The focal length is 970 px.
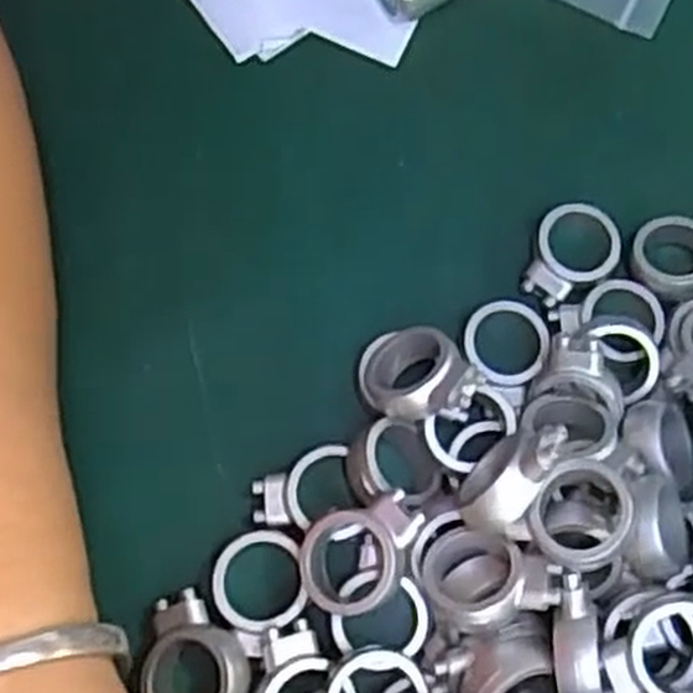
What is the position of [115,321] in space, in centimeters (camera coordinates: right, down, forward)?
(-6.5, -0.8, 28.6)

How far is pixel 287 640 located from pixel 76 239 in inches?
5.07

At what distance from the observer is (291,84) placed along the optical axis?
31.7 cm

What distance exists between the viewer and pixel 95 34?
30.6cm

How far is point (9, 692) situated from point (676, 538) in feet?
0.52

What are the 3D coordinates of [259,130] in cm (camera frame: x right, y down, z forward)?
(-2.7, -6.9, 30.9)

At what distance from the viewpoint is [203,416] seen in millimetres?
278

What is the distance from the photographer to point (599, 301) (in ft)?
0.93

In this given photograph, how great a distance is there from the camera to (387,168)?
0.30 m

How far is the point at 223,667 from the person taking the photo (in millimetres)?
248

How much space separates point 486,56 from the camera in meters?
0.32

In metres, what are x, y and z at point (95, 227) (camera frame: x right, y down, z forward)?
(-0.073, -0.036, 0.293)

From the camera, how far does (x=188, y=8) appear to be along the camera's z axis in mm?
321

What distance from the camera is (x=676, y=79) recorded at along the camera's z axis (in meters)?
0.31

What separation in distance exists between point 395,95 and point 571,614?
0.17 metres

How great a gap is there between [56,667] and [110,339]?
10.5cm

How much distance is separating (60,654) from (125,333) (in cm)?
10.4

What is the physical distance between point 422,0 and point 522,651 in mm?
199
